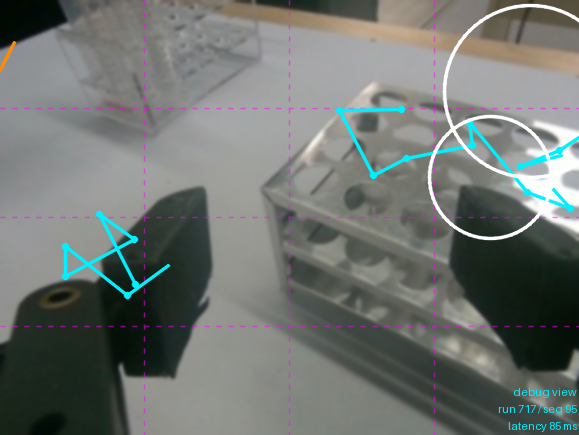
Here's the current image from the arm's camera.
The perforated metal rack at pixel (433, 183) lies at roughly 16 cm from the camera.
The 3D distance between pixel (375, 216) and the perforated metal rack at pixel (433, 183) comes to 3 cm.
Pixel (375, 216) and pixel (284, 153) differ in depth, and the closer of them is pixel (375, 216).
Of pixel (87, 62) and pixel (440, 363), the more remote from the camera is pixel (87, 62).
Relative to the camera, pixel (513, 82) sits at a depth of 34 cm.
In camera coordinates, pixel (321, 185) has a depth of 16 cm.
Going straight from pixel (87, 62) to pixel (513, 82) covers 36 cm.
